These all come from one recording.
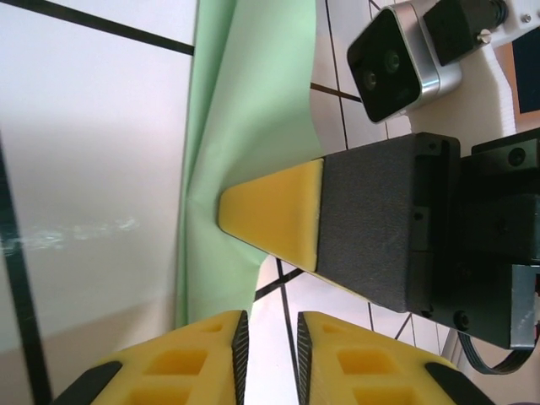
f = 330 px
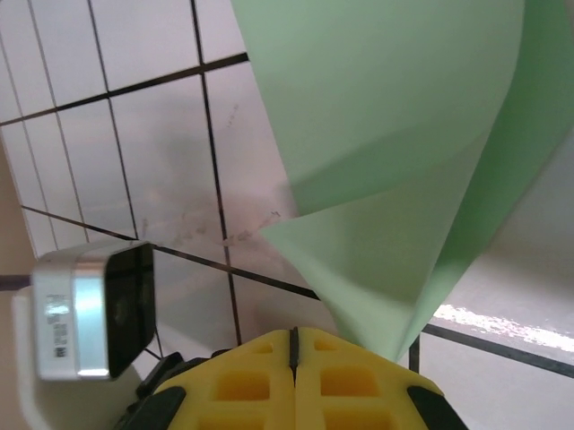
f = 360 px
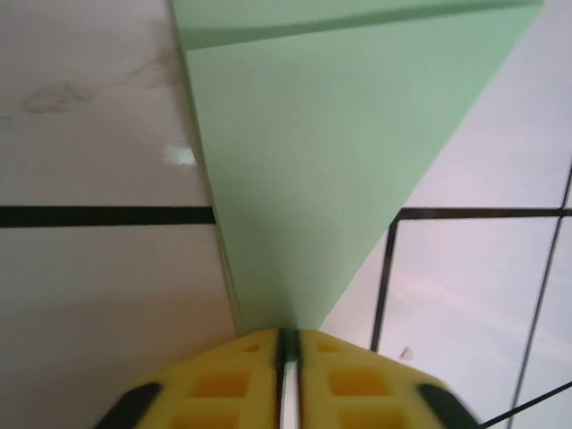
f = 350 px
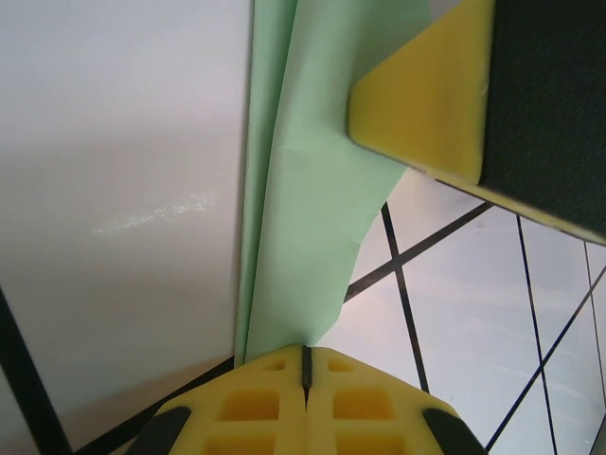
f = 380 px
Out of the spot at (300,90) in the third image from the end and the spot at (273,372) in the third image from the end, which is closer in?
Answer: spot at (273,372) in the third image from the end
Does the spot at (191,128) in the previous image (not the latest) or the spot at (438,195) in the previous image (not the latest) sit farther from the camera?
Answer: spot at (438,195) in the previous image (not the latest)
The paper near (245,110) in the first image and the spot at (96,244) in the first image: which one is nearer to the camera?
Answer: spot at (96,244) in the first image
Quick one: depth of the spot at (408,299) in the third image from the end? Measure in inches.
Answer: 4.7
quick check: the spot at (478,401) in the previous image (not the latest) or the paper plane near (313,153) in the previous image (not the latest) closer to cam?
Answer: paper plane near (313,153) in the previous image (not the latest)
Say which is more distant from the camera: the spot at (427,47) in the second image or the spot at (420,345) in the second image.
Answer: spot at (420,345) in the second image
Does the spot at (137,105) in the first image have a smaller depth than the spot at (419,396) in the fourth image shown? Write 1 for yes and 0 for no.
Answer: 0
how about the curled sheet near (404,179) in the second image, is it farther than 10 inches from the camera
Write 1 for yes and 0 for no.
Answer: 0
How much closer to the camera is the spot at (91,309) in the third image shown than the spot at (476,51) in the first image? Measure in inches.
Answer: 2.1
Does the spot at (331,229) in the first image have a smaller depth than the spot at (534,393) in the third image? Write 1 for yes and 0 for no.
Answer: 1
